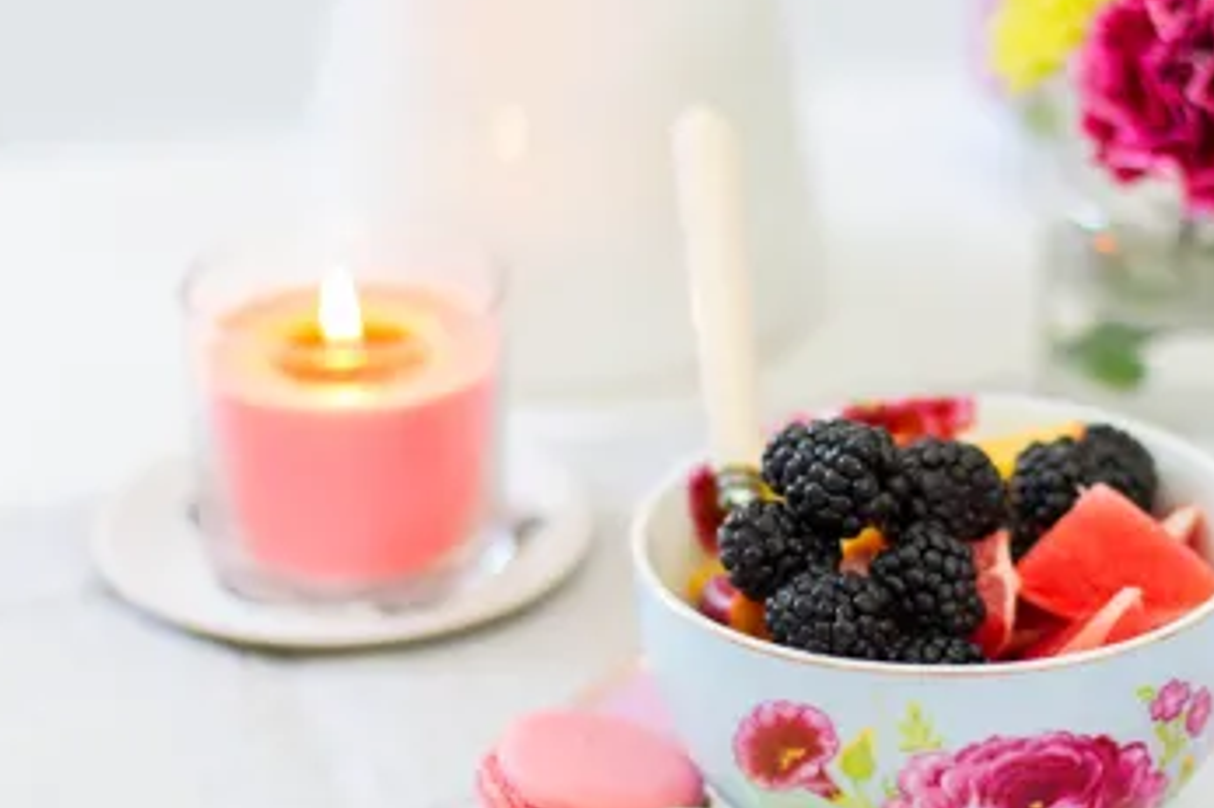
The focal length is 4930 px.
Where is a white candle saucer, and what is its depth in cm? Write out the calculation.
Position in the image: (218, 613)
Opposite edges: (99, 571), (586, 554)
Apparent span = sqrt((586 - 99)^2 + (571 - 554)^2) = 487 px
Actual span ≈ 11.2 cm
Distance = focal length * actual span / apparent span = 4930 * 11.2 / 487 = 113.4 cm
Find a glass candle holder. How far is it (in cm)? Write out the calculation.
Position in the image: (348, 417)
Opposite edges: (337, 239), (362, 599)
Apparent span = sqrt((362 - 337)^2 + (599 - 239)^2) = 361 px
Actual span ≈ 8.2 cm
Distance = focal length * actual span / apparent span = 4930 * 8.2 / 361 = 112.0 cm
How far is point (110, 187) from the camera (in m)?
1.335
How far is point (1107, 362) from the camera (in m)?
1.145
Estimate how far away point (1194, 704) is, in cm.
96.7
